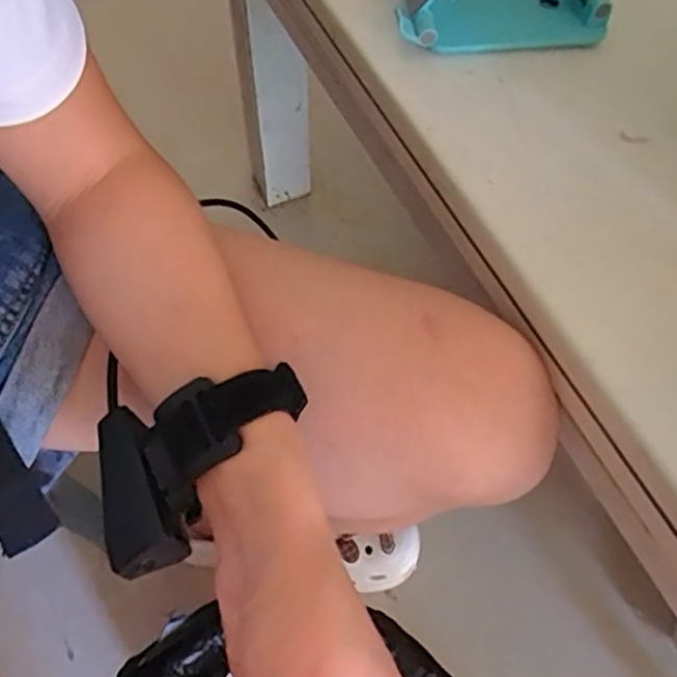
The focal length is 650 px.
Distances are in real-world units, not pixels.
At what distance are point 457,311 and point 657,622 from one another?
55.1 cm

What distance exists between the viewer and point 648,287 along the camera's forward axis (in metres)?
0.301

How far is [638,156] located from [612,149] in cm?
1.3

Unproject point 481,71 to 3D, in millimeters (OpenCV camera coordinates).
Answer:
(82, -154, 367)

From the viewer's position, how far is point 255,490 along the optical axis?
0.252 meters

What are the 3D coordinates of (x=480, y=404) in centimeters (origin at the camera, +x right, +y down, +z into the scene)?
(6.1, 2.8, 28.6)

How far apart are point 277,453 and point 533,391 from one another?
118 millimetres

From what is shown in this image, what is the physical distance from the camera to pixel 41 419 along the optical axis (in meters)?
0.361

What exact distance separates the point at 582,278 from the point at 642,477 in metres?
0.090

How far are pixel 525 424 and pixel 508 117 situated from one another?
17.3 centimetres

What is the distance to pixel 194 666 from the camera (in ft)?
1.428

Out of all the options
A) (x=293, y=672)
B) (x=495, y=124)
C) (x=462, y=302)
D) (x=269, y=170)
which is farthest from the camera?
(x=269, y=170)

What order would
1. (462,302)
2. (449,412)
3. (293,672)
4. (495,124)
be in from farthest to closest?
1. (495,124)
2. (462,302)
3. (449,412)
4. (293,672)

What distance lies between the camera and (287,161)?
0.851 m

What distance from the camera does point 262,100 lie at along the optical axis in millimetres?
747

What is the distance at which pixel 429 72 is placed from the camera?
14.36 inches

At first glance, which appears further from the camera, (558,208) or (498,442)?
(558,208)

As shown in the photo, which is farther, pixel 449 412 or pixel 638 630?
pixel 638 630

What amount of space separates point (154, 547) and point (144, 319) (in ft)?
0.322

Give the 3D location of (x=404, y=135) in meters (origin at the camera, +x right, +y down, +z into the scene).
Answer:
(0.037, -0.115, 0.362)

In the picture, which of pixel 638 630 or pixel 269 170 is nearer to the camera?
pixel 638 630

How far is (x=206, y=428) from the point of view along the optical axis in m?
0.265

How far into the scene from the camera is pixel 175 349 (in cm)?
28.8
